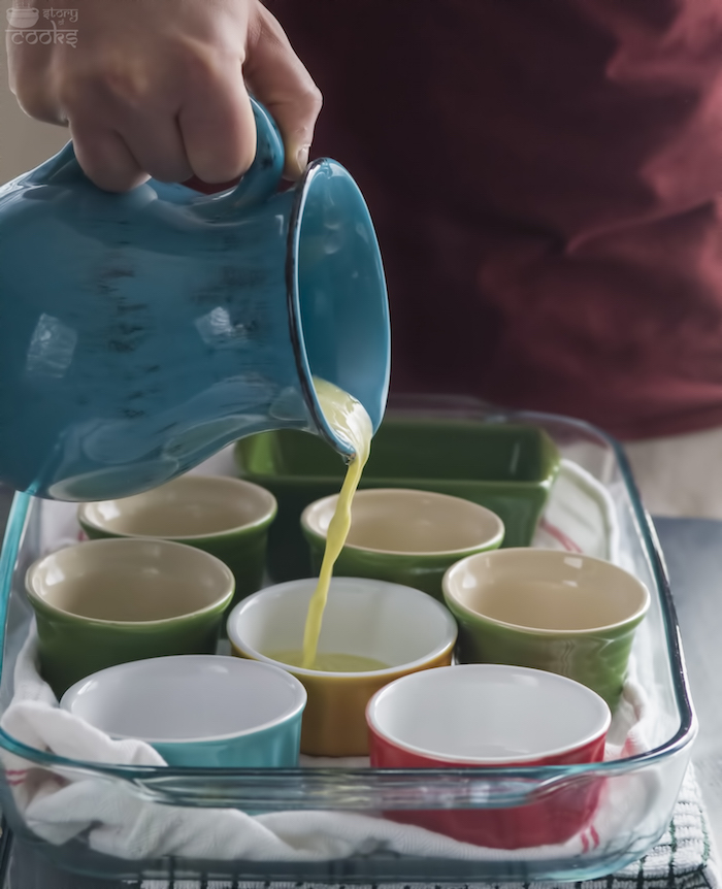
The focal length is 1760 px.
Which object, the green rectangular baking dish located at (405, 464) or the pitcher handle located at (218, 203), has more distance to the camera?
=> green rectangular baking dish
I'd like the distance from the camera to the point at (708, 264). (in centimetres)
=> 96
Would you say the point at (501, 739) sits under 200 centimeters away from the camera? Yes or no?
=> Yes
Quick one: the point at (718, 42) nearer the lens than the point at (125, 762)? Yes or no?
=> No
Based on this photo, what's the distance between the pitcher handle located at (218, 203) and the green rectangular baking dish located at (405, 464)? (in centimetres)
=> 34
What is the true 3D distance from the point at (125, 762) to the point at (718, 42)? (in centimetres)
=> 51
